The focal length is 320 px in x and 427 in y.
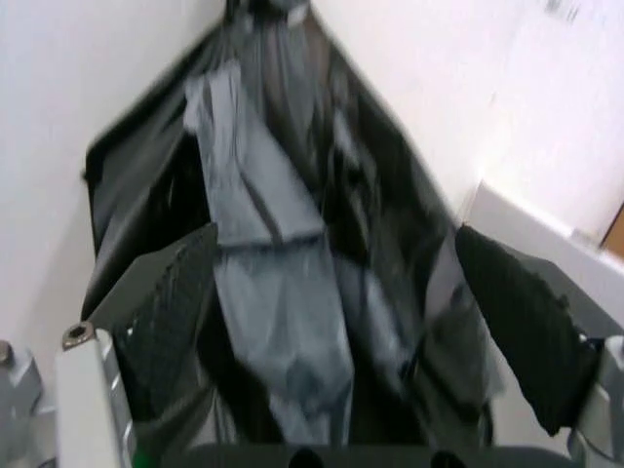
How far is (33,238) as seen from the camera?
0.280 metres

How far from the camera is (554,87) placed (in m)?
0.659

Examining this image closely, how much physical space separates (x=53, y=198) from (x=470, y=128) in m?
0.602

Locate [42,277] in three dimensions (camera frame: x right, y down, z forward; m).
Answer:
(-0.257, 0.030, 0.295)

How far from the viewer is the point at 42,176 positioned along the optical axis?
0.267 m

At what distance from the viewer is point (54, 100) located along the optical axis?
0.827 ft

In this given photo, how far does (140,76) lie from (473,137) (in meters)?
0.543

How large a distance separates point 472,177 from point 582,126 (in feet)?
0.837

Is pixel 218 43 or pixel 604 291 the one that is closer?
pixel 218 43

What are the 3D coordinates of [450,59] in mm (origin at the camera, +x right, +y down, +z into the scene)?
(210, -199, 473)

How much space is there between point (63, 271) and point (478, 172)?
0.677m

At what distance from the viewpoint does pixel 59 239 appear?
0.955ft

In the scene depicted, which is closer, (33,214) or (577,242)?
(33,214)

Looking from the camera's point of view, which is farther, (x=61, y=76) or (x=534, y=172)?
(x=534, y=172)

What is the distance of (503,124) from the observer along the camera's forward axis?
2.017 feet

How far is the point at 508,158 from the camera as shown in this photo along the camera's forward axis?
674 mm

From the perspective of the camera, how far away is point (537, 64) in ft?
1.964

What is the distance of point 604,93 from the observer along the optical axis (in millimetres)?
620

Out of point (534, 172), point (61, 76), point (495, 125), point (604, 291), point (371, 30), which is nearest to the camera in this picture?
point (61, 76)

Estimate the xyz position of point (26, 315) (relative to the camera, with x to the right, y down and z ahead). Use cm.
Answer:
(-27.6, 5.8, 30.0)

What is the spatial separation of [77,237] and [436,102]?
490mm

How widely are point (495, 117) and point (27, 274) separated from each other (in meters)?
0.710

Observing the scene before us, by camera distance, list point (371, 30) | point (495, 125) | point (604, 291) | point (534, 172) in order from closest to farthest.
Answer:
point (371, 30) → point (604, 291) → point (495, 125) → point (534, 172)
